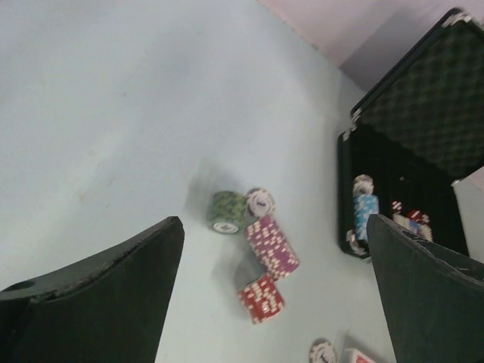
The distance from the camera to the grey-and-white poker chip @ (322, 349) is 37.9 centimeters.
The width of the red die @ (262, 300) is 3.6 centimeters.
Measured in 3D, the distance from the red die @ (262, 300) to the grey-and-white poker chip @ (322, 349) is 11.9 centimeters.
